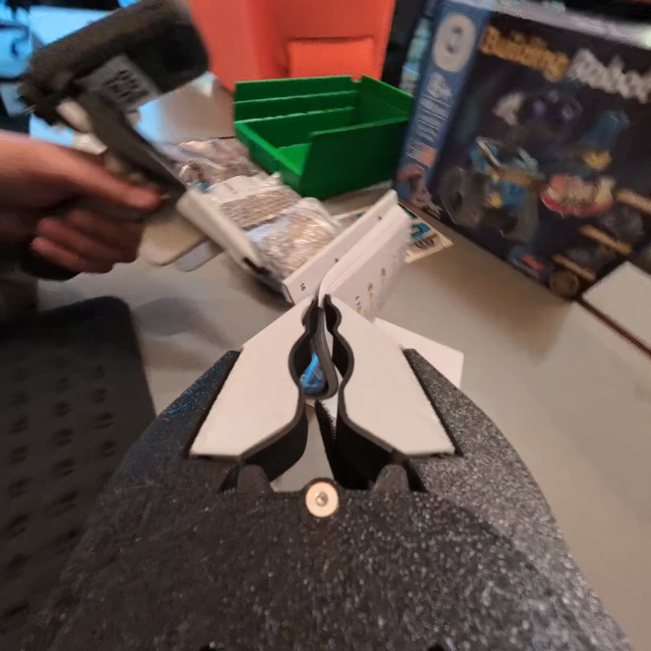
In this image, the depth of the grey counter at <493, 352> is roughly 30.0 cm.
In this image, the depth of the white booklet at <366, 268> is roughly 16.5 cm.
From the grey counter at <493, 352> to the green bin at <324, 141> it is 33.3 cm.
The white booklet at <366, 268> lies at a distance from the point at <186, 437> of about 13.0 cm.
Seen from the camera, of the green bin at <324, 141> and the point at <323, 254> the further one is the green bin at <324, 141>.
Between the point at <649, 80> and the point at <78, 527>, the nearer to the camera turns out to be the point at <78, 527>.
The distance separating the point at <97, 576> and the point at <403, 453> is roughly 6.0 cm.
